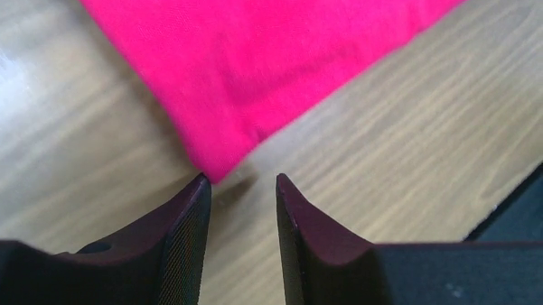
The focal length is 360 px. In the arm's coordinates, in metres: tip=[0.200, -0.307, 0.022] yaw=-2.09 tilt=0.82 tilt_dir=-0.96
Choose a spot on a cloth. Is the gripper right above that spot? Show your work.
Cloth: at (242, 15)
Going straight down, the gripper lands at: (232, 175)
Offset right in the image: about 0.002 m
Offset up in the image: about 0.068 m
Image right, in the arm's axes = (cos(yaw), sin(yaw)) = (cos(-2.09), sin(-2.09)) = (-0.496, -0.868)
Image up, in the arm's axes = (-sin(yaw), cos(yaw)) = (0.868, -0.496)
Move = offset right * image right + offset up * image up = 0.002 * (-0.496, -0.868) + 0.068 * (0.868, -0.496) = (0.058, -0.035) m
New position = tip + move = (0.200, -0.307) + (0.058, -0.035) = (0.258, -0.342) m
Length of the move = sqrt(0.058^2 + (-0.035)^2) = 0.068 m
Lined up (within 0.02 m)? 0.068 >= 0.02, so no
